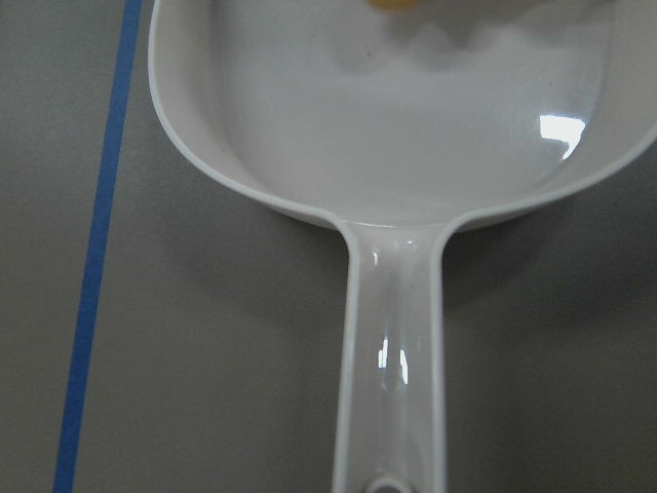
<question>What depth would a depth sensor at the camera report for the point at (162, 472), in inches? Reply in plain English.</question>
<answer>Maybe 8.6 inches.</answer>
<question>What distance separates the point at (186, 299) from the point at (162, 472), in inches? Reply in plain English.</question>
<answer>It comes to 3.1 inches.</answer>
<question>Along the viewing direction, how far away is the point at (442, 110), in inches? Reply in plain English.</question>
<answer>It's roughly 9.1 inches from the lens.</answer>
